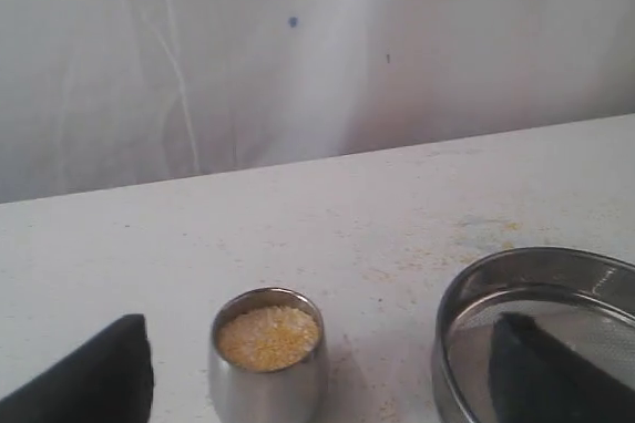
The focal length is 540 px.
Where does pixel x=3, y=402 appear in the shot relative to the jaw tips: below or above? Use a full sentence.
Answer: In the shot, pixel x=3, y=402 is below the jaw tips.
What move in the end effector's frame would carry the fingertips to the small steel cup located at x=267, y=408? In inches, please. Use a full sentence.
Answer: The fingertips will meet the small steel cup located at x=267, y=408 after a gripper-frame move of 1.1 in left, 5.6 in down and 5.8 in forward.
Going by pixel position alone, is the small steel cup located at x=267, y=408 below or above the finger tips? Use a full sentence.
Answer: The small steel cup located at x=267, y=408 appears below the finger tips in the picture.
